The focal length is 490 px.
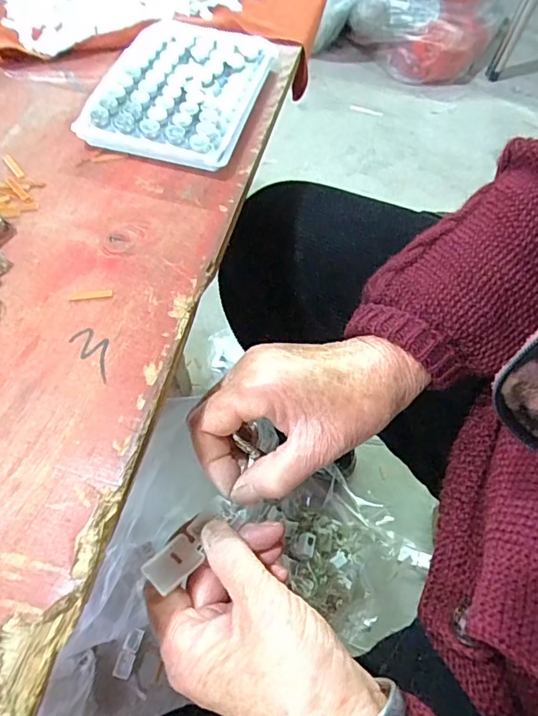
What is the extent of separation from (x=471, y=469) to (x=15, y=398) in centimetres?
24.1

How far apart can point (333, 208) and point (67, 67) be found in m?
0.214

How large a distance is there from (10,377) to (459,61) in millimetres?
1431

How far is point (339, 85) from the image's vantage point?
49.55 inches

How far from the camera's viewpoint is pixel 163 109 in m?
0.298

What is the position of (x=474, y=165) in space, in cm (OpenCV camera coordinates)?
(47.1, -44.3, 112.3)

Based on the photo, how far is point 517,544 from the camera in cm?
23.2

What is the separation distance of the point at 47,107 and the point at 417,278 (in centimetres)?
26.0

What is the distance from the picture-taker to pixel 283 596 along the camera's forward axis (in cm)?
21.4

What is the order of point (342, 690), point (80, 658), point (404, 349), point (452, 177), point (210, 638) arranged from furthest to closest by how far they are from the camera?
point (452, 177)
point (80, 658)
point (404, 349)
point (210, 638)
point (342, 690)

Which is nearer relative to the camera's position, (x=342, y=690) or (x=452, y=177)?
(x=342, y=690)

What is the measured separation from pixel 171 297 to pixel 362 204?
0.695ft

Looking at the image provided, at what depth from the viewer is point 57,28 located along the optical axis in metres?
0.359

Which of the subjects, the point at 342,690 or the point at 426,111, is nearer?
the point at 342,690

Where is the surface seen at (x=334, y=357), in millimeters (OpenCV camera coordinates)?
(35, 0, 264)

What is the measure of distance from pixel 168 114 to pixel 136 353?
160mm

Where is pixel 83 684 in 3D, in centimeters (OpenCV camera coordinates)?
(-22.9, 40.4, 60.4)

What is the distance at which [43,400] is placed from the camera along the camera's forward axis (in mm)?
215

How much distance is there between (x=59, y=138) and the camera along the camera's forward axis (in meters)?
0.303

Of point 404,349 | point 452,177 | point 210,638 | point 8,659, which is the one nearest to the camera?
point 8,659

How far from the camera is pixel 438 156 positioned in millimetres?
1124

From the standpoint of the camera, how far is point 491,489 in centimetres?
26.3

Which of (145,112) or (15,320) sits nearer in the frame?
(15,320)
